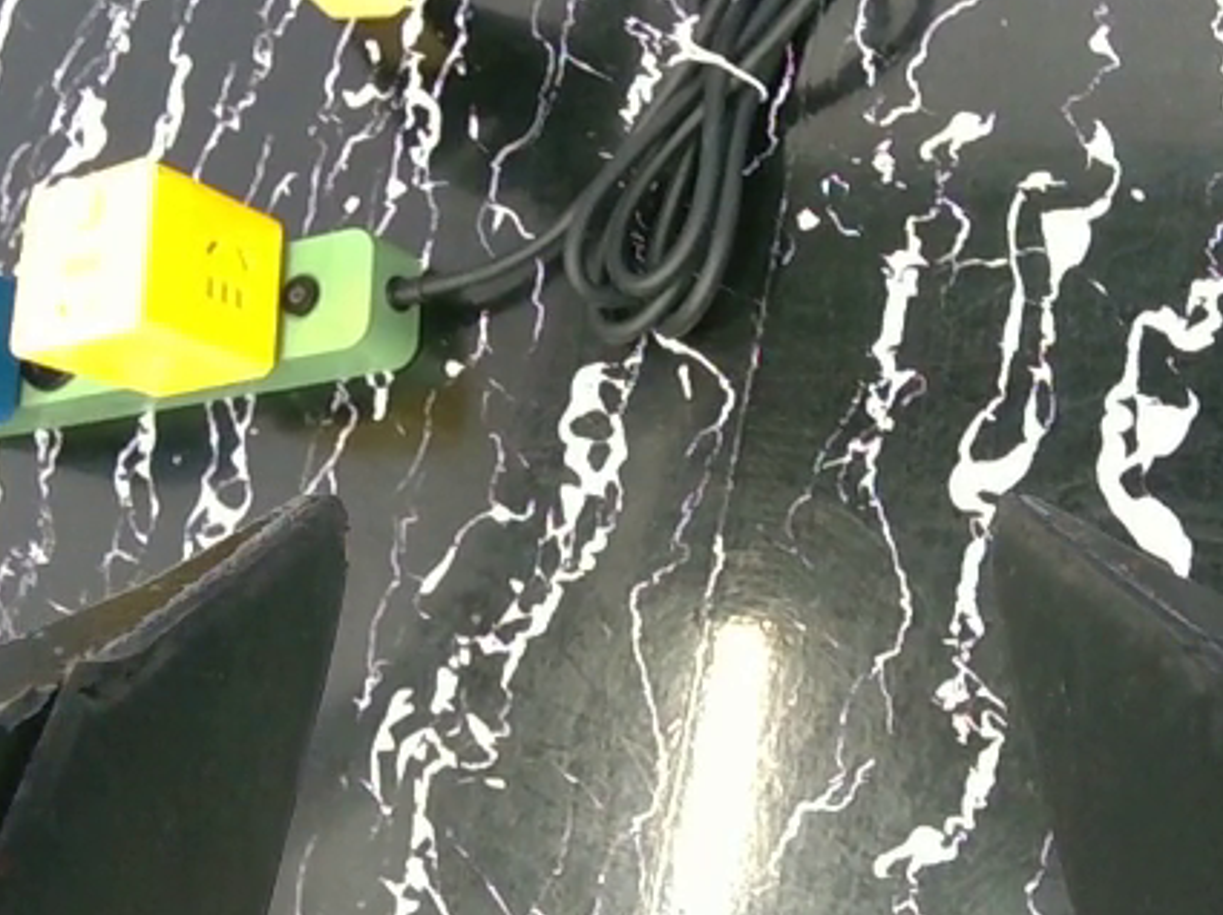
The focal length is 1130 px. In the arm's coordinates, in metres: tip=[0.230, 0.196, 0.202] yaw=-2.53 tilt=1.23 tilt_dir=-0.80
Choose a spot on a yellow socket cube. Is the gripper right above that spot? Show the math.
Yellow socket cube: at (151, 274)
Spot straight below the gripper: (959, 646)
Offset right in the picture ~ -0.219 m
Offset up in the picture ~ 0.116 m
Picture right, in the arm's axes = (cos(yaw), sin(yaw)) = (cos(-2.53), sin(-2.53)) = (-0.819, -0.574)
Picture up, in the arm's axes = (-sin(yaw), cos(yaw)) = (0.574, -0.819)
Move = offset right * picture right + offset up * picture up = -0.219 * (-0.819, -0.574) + 0.116 * (0.574, -0.819) = (0.246, 0.031) m
Goal = tip + move = (0.230, 0.196) + (0.246, 0.031) = (0.476, 0.227) m
Length of the move = sqrt(0.246**2 + 0.031**2) = 0.248 m
Lined up (within 0.02 m)? 0.248 >= 0.02, so no
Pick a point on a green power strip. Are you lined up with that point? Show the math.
Green power strip: at (341, 326)
Spot straight below the gripper: (959, 646)
Offset right in the picture ~ -0.195 m
Offset up in the picture ~ 0.115 m
Picture right, in the arm's axes = (cos(yaw), sin(yaw)) = (cos(-2.53), sin(-2.53)) = (-0.819, -0.574)
Picture up, in the arm's axes = (-sin(yaw), cos(yaw)) = (0.574, -0.819)
Move = offset right * picture right + offset up * picture up = -0.195 * (-0.819, -0.574) + 0.115 * (0.574, -0.819) = (0.226, 0.018) m
Goal = tip + move = (0.230, 0.196) + (0.226, 0.018) = (0.456, 0.214) m
Length of the move = sqrt(0.226**2 + 0.018**2) = 0.227 m
Lined up (within 0.02 m)? 0.227 >= 0.02, so no
